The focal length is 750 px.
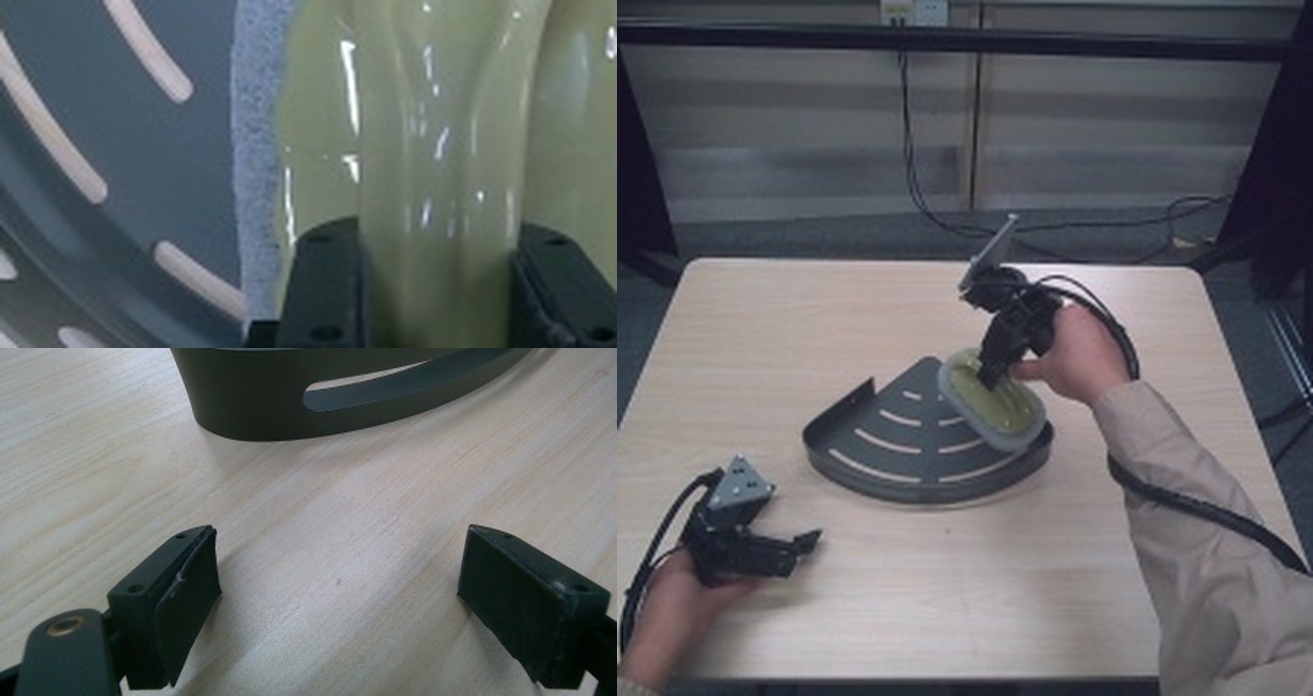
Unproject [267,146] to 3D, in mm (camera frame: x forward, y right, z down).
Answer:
(129, -7, -4)

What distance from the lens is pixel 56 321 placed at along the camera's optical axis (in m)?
0.215

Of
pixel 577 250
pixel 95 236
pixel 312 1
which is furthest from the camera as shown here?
pixel 95 236

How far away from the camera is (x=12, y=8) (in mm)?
238

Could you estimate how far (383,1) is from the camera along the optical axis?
0.331ft

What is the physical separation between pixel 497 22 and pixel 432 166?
0.81 inches

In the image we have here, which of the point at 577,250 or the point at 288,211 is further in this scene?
the point at 288,211

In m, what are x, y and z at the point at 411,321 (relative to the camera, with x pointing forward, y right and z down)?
(0.098, 0.014, 0.020)

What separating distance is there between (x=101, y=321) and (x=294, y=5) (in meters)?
0.145

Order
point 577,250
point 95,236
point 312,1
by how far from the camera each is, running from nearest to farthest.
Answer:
point 577,250 → point 312,1 → point 95,236

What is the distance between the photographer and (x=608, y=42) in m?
0.114

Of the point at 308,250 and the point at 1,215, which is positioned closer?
the point at 308,250

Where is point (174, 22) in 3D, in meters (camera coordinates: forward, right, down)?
(0.229, -0.039, -0.044)

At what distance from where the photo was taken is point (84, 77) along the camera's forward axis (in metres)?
0.235

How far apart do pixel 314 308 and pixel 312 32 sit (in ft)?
0.172

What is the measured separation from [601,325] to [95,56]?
0.191m

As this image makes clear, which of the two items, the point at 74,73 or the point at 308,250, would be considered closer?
the point at 308,250

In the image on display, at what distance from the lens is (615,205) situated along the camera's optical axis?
0.404 ft

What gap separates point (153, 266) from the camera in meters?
0.230

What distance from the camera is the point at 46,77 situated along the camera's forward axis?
0.237 meters

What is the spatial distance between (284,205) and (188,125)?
0.106 m

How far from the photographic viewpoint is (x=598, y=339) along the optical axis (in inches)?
2.98

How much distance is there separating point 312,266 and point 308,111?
0.036 metres
